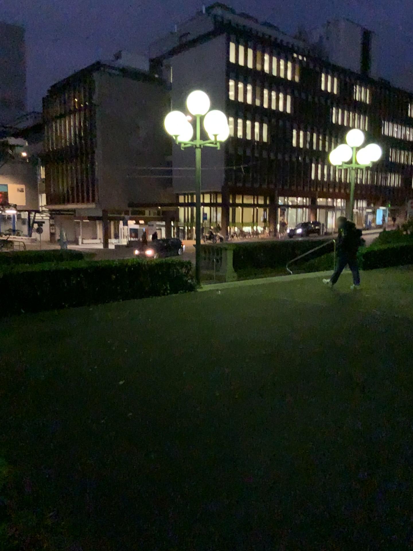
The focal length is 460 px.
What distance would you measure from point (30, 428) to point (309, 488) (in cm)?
210

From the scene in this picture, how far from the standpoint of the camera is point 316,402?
396 centimetres

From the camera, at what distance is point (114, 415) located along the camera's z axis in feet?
12.1

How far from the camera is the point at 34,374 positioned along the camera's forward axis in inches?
181

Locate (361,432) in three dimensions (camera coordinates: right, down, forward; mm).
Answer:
(1161, 1216, 3404)

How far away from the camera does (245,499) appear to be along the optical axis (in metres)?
2.60

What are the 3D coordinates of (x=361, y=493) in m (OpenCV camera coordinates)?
(0.91, 1.30, 2.66)

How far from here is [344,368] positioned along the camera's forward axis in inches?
191

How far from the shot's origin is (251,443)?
3.23 m

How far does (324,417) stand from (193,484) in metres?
1.37

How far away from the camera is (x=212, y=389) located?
424 centimetres

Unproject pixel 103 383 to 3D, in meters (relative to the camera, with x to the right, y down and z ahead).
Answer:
(-0.98, 1.09, 4.39)

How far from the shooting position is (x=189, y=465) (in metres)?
2.96

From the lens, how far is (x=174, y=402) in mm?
3951
